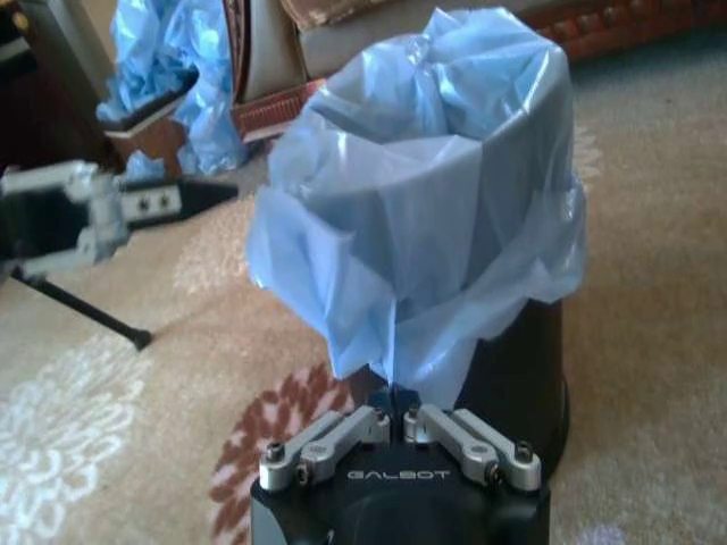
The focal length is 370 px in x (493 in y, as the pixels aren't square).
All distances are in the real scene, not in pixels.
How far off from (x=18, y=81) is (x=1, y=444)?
1.61 meters

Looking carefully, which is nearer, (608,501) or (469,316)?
(469,316)

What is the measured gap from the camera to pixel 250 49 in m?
0.94

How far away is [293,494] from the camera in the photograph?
113 millimetres

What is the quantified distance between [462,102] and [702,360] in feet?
0.99

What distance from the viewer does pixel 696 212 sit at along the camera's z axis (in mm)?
475

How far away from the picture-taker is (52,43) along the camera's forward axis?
1.69 m

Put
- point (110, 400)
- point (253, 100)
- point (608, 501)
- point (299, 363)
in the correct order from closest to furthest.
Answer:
point (608, 501) < point (299, 363) < point (110, 400) < point (253, 100)

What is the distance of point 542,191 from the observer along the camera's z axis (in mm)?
216

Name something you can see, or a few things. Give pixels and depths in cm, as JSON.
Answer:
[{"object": "trash bin", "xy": [532, 380], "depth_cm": 29.7}, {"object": "garbage bag", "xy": [431, 193], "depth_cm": 19.6}]

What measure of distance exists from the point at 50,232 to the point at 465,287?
0.725 feet

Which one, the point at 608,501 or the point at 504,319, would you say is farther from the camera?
the point at 608,501

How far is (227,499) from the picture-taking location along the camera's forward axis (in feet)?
1.41

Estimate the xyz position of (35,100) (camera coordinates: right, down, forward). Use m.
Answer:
(-1.517, -0.609, 1.677)

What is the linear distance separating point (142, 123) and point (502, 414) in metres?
1.47

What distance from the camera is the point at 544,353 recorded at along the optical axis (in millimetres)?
298

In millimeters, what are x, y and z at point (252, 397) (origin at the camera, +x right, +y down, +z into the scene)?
(-163, 128, 524)

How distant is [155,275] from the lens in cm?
90.5
